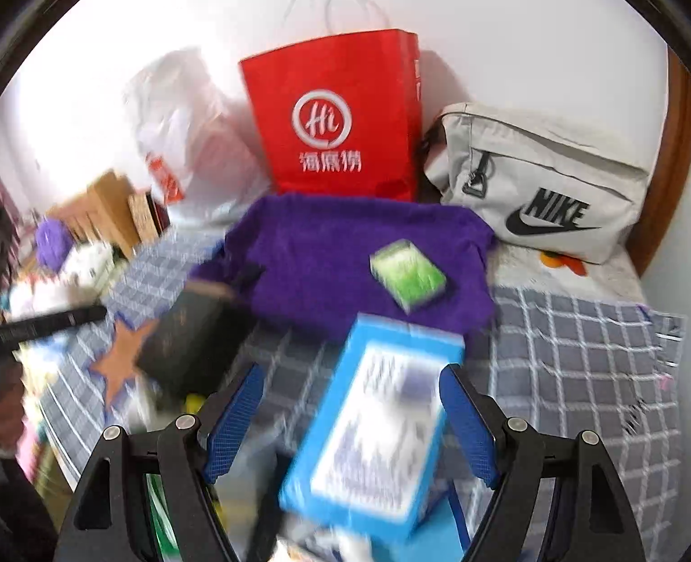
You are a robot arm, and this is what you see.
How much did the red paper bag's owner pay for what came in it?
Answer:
I can't tell that from the photo.
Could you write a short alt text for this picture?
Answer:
A robot gripper reaches over a cluttered table with bags, boxes and a purple cloth against a white wall.
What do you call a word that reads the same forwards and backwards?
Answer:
A palindrome.
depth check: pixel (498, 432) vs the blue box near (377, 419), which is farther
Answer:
That would be the blue box near (377, 419).
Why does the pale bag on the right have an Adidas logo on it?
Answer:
It's actually a Nike logo.
